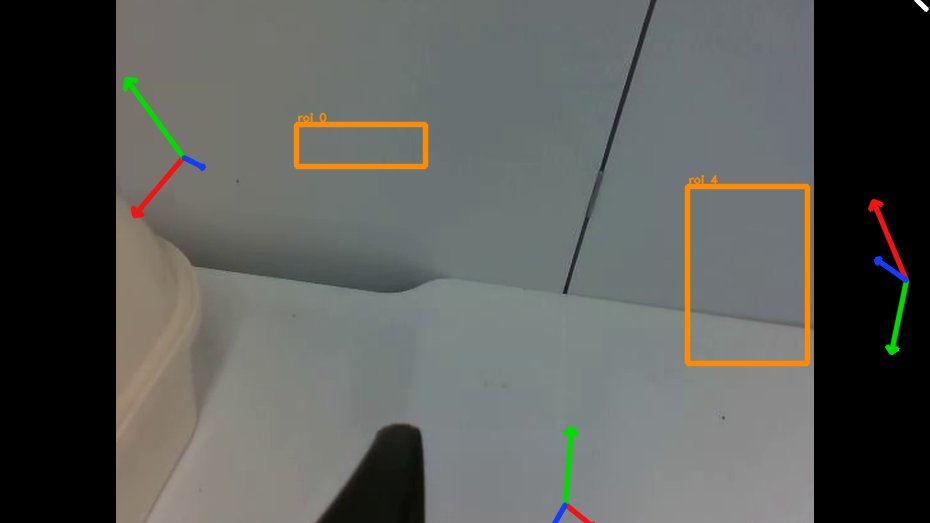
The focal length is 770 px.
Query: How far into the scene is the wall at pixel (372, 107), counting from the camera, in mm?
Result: around 569 mm
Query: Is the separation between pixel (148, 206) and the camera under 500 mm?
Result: no
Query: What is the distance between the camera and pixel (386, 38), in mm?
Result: around 526 mm
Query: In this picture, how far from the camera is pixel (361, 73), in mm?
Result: around 548 mm
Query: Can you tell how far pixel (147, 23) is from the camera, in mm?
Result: around 535 mm
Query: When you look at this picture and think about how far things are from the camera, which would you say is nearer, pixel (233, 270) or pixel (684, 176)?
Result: pixel (684, 176)
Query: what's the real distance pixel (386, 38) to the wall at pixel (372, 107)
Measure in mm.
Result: around 59 mm
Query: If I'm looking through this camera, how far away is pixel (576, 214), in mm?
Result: around 629 mm
